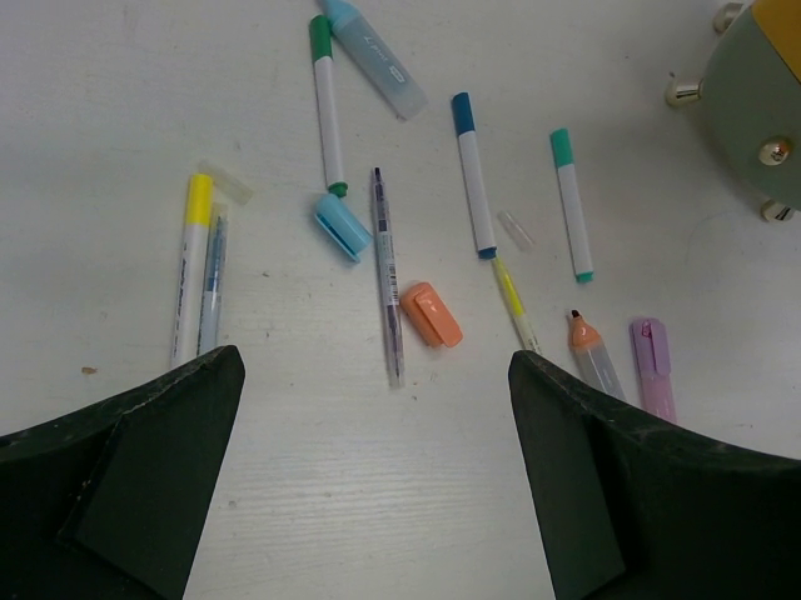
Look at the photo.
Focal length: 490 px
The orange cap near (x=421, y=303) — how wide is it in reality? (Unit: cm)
2.3 centimeters
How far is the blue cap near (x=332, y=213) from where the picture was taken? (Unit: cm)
29.7 centimeters
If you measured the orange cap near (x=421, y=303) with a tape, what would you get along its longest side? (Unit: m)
0.046 meters
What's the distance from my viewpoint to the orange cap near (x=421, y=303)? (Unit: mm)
314 millimeters
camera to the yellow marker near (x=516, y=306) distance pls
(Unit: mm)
351 millimeters
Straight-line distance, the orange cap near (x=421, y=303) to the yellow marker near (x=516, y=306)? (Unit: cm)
7.9 centimeters
